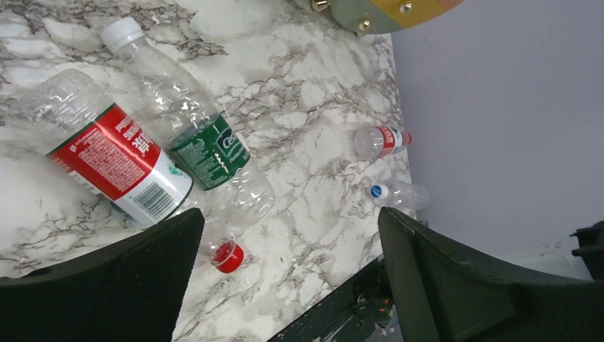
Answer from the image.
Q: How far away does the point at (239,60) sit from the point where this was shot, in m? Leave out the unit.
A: 0.408
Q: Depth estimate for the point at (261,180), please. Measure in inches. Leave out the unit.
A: 13.6
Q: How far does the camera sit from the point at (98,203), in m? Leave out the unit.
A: 0.270
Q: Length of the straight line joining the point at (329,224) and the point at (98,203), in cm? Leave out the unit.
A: 34.9
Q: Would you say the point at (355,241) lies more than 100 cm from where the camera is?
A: no
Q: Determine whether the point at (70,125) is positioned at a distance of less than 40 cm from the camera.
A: yes
